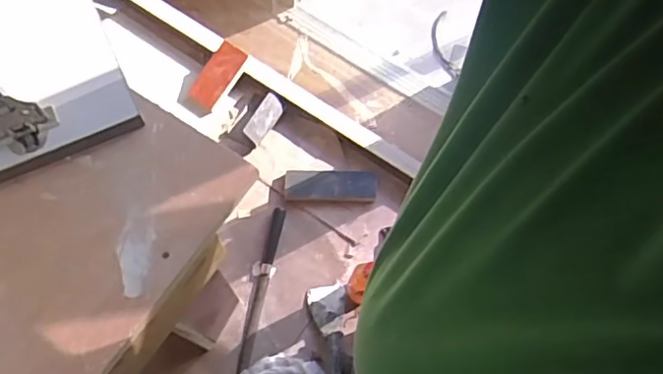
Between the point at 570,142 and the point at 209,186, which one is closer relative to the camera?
the point at 570,142

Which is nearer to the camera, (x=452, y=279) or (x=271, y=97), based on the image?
(x=452, y=279)

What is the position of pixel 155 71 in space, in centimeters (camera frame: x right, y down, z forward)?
(-37.5, -24.7, 123.4)

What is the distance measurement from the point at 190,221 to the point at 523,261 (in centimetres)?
35.3

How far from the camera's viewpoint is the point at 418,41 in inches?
66.85

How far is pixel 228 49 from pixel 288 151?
232 millimetres

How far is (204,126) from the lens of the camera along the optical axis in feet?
3.789

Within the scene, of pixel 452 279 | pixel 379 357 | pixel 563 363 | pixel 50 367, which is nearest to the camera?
pixel 563 363

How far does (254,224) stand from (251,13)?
81.0cm

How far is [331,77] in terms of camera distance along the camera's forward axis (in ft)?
5.220

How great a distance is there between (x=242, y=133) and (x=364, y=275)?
1.222ft

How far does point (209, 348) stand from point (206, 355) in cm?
1.2

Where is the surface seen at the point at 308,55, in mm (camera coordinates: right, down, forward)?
(-64, -366, 1611)

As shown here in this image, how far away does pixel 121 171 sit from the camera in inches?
21.57

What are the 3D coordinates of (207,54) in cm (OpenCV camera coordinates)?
(-25.9, -27.5, 120.2)

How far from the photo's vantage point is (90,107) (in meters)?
0.549

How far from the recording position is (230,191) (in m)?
0.549

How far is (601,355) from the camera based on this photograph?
21.4 cm

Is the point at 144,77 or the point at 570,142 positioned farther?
the point at 144,77

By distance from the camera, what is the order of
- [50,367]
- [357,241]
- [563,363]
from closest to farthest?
[563,363]
[50,367]
[357,241]

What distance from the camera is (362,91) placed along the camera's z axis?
1.588 m

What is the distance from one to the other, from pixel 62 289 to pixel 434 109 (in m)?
1.215

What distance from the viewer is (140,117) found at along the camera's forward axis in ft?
1.826
